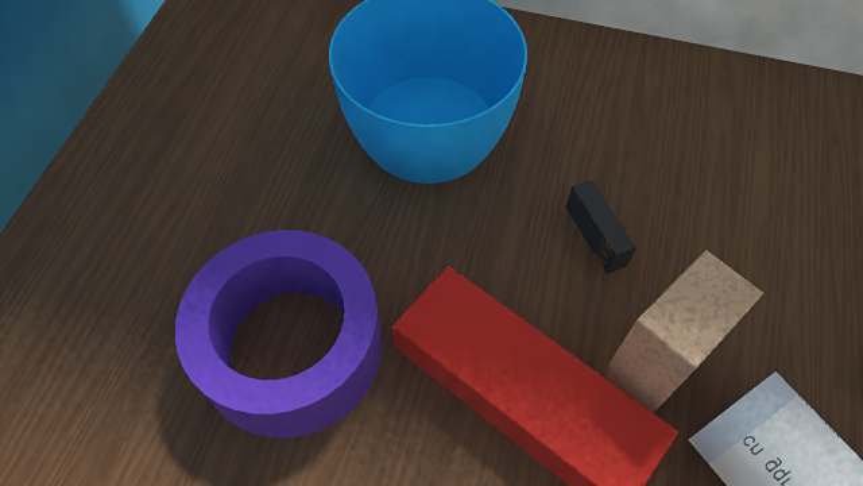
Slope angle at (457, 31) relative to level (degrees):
81
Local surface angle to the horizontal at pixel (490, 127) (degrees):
85
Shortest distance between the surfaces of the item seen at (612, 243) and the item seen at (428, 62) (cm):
5.9
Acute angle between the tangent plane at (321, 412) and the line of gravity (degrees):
0
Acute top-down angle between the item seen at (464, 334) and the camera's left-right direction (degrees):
40
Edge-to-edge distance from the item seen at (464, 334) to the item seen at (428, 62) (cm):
7.3
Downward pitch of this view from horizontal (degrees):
59
